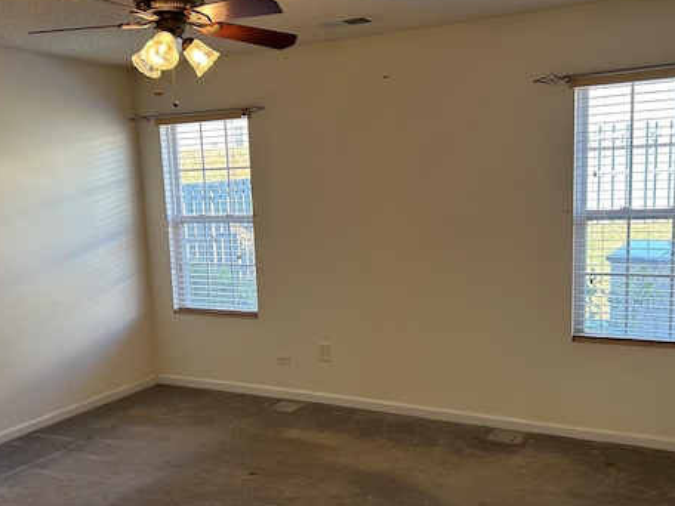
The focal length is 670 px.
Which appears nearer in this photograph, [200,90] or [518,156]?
[518,156]

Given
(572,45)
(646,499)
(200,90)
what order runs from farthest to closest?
(200,90) > (572,45) > (646,499)

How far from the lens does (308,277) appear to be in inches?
181

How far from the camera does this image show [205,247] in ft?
16.4

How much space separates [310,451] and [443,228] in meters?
1.55

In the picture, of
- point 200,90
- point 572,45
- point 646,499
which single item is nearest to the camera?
point 646,499

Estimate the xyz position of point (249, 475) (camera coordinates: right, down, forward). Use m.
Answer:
(-0.46, 1.18, 3.46)

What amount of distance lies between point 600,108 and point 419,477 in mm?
2191

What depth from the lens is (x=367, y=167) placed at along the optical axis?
4290mm

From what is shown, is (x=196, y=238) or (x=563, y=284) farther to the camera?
(x=196, y=238)

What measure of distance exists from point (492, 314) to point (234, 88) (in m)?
2.35

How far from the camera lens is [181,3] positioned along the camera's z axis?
242 centimetres

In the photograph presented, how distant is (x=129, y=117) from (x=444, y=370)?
2982 millimetres

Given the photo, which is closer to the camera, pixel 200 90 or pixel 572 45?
pixel 572 45

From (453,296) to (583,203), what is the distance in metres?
0.93

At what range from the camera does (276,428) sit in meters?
4.16

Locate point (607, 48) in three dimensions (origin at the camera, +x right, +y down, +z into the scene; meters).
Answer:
(1.43, -1.08, 3.59)

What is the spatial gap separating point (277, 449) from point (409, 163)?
1895 mm

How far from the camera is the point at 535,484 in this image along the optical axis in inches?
127

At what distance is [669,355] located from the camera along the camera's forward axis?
11.7 feet

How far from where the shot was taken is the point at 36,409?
4.33 metres

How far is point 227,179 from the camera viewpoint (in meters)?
4.83

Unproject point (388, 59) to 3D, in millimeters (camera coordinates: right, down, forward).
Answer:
(314, -1184, 4158)
